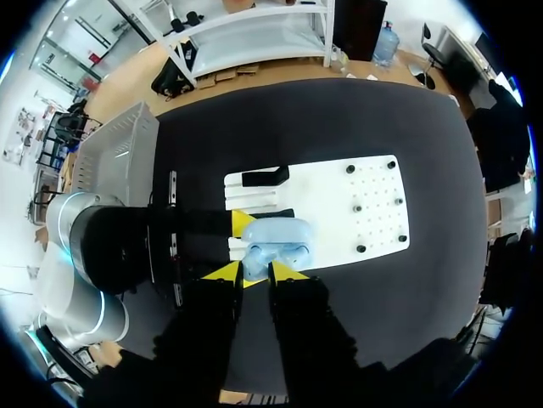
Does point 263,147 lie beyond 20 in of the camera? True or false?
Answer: false
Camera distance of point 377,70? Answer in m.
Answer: 1.003 m
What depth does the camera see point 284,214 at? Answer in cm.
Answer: 23.2 cm
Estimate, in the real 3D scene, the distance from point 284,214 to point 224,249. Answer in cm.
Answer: 11.3 cm
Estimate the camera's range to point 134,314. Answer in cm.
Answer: 28.1 cm
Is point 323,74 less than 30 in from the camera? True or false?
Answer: false
